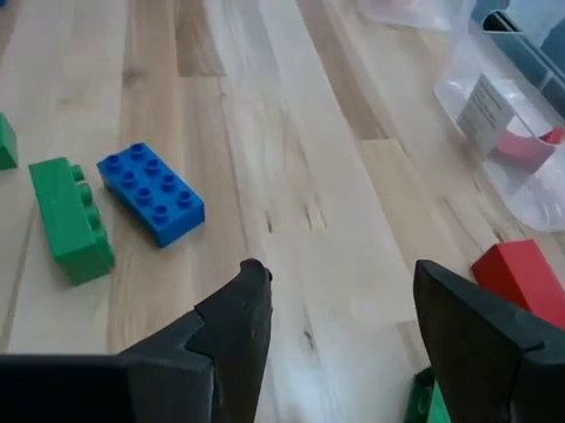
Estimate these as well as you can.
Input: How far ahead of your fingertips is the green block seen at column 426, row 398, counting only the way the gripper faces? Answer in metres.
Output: The forward distance from the fingertips along the gripper's pointing direction to the green block seen at column 426, row 398 is 0.04 metres.
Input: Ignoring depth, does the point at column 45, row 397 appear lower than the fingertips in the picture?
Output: Yep.
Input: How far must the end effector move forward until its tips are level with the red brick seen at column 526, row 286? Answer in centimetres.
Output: To be level with the red brick seen at column 526, row 286, the gripper must still advance 9 centimetres.
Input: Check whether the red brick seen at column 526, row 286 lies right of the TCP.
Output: yep
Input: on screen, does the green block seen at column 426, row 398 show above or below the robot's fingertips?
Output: The green block seen at column 426, row 398 appears below the robot's fingertips in the image.
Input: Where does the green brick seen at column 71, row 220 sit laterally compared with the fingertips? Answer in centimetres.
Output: With respect to the gripper tips, the lateral displacement of the green brick seen at column 71, row 220 is 13 centimetres left.
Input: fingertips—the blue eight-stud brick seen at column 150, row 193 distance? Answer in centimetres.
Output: The straight-line distance between the gripper tips and the blue eight-stud brick seen at column 150, row 193 is 15 centimetres.
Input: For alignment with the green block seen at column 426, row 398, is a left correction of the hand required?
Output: nope
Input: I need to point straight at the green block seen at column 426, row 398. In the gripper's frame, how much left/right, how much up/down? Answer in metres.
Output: The in-plane displacement from the gripper axis to the green block seen at column 426, row 398 amounts to 0.05 metres right and 0.09 metres down.
